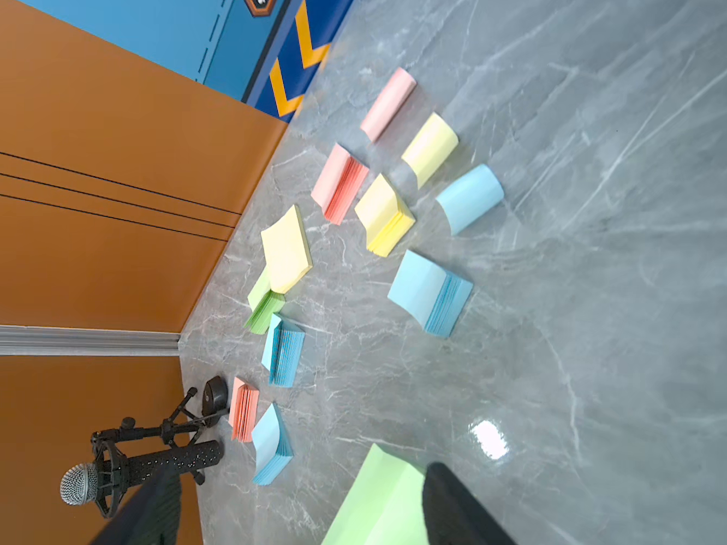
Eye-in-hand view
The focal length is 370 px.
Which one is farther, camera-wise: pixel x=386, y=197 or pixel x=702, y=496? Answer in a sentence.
Pixel x=386, y=197 lies farther out.

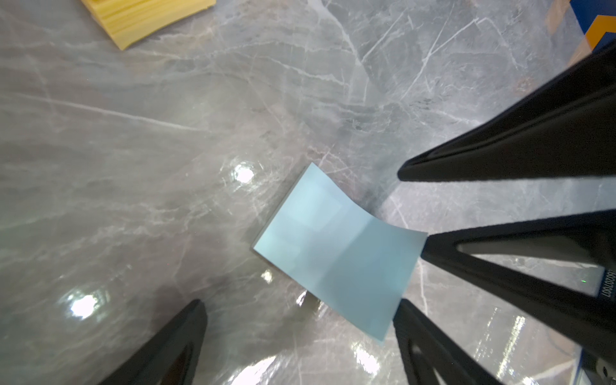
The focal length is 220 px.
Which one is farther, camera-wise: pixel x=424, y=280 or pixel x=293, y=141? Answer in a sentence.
Pixel x=424, y=280 lies farther out.

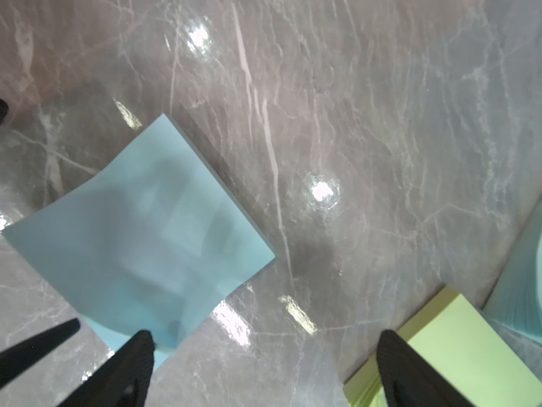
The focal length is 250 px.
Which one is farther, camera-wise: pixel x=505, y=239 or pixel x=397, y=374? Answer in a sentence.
Pixel x=505, y=239 lies farther out.

